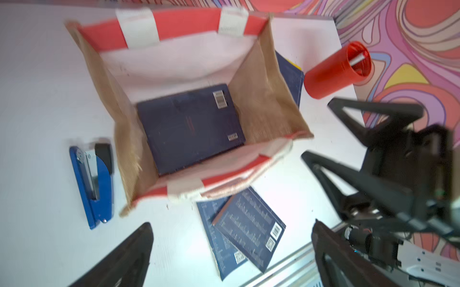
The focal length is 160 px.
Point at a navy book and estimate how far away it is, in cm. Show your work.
Pixel: (246, 221)
Edge pixels: (227, 201), (276, 247)
Size in pixels = sqrt((276 - 227)**2 + (247 - 201)**2) = 67 px
True size ~ 19.1 cm
Depth = focal length * true size / size in pixels = 160 * 19.1 / 67 = 45.6 cm
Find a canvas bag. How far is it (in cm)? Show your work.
Pixel: (155, 54)
Edge pixels: (113, 118), (279, 70)
Size in pixels = sqrt((279 - 113)**2 + (118 - 70)**2) = 173 px
True size ~ 22.1 cm
Depth = focal length * true size / size in pixels = 160 * 22.1 / 173 = 20.4 cm
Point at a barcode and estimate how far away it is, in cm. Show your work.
Pixel: (219, 98)
Edge pixels: (217, 91), (223, 107)
Size in pixels = sqrt((223 - 217)**2 + (107 - 91)**2) = 17 px
True size ~ 4.0 cm
Depth = focal length * true size / size in pixels = 160 * 4.0 / 17 = 37.6 cm
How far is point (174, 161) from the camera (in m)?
0.342
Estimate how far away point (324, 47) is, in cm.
64.1
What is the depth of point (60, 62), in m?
0.341
